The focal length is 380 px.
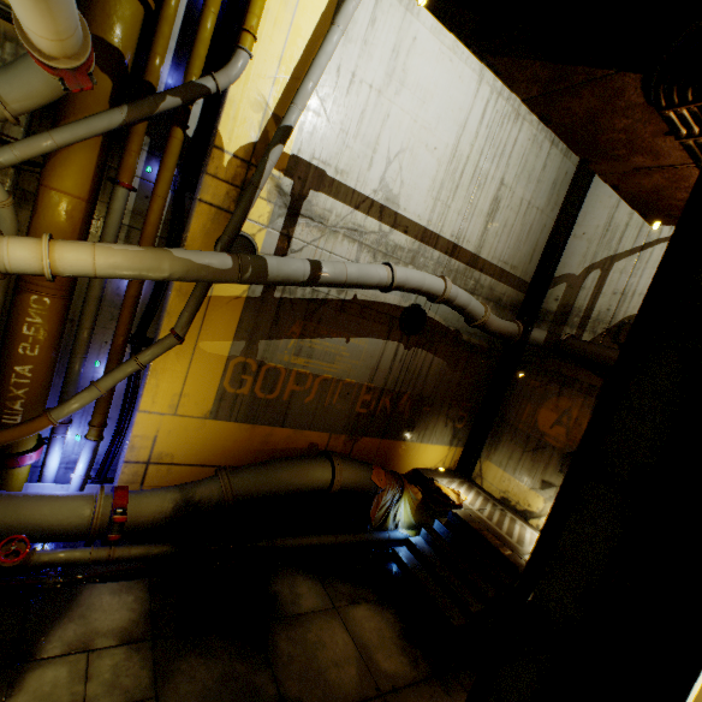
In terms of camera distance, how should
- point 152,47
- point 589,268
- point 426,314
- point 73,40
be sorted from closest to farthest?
point 73,40, point 152,47, point 426,314, point 589,268

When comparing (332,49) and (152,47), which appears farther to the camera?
(332,49)

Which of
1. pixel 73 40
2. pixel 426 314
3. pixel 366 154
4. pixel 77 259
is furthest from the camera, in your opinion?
pixel 426 314

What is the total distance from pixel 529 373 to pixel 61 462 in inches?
452

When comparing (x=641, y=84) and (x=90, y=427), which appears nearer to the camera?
(x=641, y=84)

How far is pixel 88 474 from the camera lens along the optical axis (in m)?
6.98

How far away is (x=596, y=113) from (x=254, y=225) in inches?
214

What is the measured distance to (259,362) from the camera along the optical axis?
8058 millimetres

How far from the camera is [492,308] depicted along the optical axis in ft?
36.5

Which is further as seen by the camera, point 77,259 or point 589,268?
point 589,268

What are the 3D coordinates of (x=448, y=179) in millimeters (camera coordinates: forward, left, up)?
(9107, -2309, 4065)

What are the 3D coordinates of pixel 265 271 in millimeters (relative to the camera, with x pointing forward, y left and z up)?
(6334, 1435, 1333)

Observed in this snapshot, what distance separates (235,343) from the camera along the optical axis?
7686 mm

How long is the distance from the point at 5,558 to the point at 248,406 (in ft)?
14.0

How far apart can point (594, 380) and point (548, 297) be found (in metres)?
2.73

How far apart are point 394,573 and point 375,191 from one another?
8.24 meters

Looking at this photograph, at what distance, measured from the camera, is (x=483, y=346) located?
11434 millimetres

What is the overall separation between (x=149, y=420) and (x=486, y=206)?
30.4 ft

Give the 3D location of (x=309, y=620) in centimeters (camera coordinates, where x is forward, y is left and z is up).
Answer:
(646, 70, -448)

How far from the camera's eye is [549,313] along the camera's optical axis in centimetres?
1116

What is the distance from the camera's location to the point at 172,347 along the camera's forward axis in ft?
22.3

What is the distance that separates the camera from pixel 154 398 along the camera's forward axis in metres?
7.22

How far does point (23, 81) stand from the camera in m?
4.54
